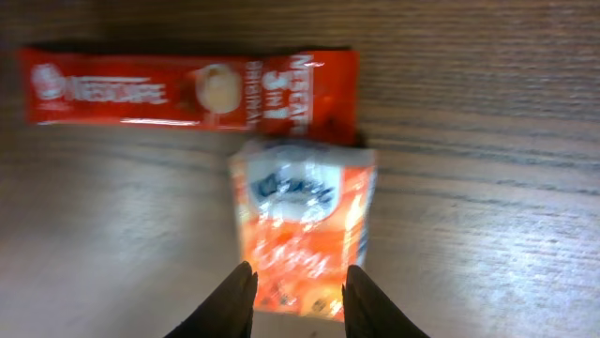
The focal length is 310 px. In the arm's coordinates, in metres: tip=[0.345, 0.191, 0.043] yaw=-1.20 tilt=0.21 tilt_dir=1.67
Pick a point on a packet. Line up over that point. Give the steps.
Packet: at (303, 179)
Spot straight below the gripper: (309, 237)
Gap right in the picture ≈ -0.003 m
Gap up in the picture ≈ 0.024 m
Picture right, in the arm's axes = (cos(yaw), sin(yaw)) = (cos(-1.20), sin(-1.20)) = (0.362, -0.932)
Picture up, in the arm's axes = (-sin(yaw), cos(yaw)) = (0.932, 0.362)
Move = gap right · picture right + gap up · picture up = -0.003 · (0.362, -0.932) + 0.024 · (0.932, 0.362) = (0.021, 0.011) m
Goal = tip + move = (0.345, 0.191) + (0.021, 0.011) = (0.366, 0.202) m
Distance to move = √(0.021² + 0.011²) = 0.024 m
Already lined up (within 0.02 m)? 0.024 ≥ 0.02, so no
